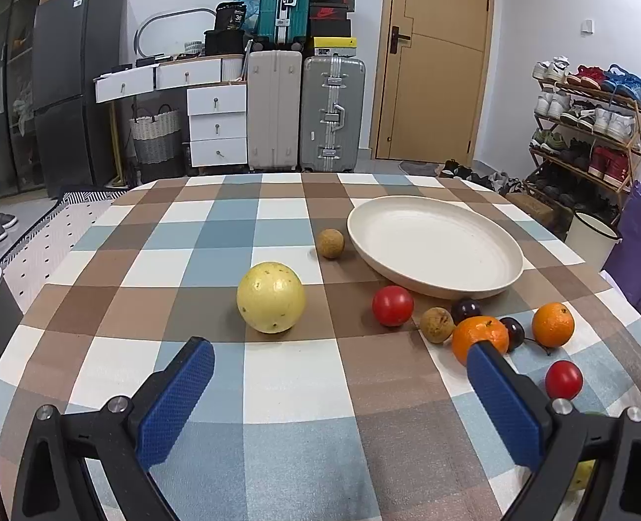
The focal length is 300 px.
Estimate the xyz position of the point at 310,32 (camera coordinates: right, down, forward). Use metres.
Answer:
(-0.079, -1.296, 1.380)

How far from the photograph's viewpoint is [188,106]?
1.452 meters

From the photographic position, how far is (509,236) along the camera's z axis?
0.310m

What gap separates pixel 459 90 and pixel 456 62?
236 mm

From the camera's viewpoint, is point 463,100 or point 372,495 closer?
point 372,495

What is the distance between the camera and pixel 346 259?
0.309 m

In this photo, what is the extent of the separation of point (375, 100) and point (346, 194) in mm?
1895

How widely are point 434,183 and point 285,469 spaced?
533mm

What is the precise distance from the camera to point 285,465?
0.449 ft

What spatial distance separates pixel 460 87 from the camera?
6.346 feet

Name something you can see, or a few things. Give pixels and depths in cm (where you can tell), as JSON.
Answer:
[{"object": "small brown fruit", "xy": [331, 243], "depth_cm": 29.5}, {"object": "empty cream plate", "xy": [435, 245], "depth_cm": 33.3}, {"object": "shoe rack", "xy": [590, 129]}, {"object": "pale yellow round fruit", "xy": [270, 296], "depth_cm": 19.7}]

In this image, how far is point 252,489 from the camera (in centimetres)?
12.3

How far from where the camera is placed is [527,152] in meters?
1.688

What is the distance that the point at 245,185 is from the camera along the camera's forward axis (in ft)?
1.531

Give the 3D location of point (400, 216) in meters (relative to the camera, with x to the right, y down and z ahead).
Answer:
(0.103, -0.057, 0.382)

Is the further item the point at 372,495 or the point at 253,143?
the point at 253,143

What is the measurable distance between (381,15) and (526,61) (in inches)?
43.69

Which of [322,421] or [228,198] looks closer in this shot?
[322,421]
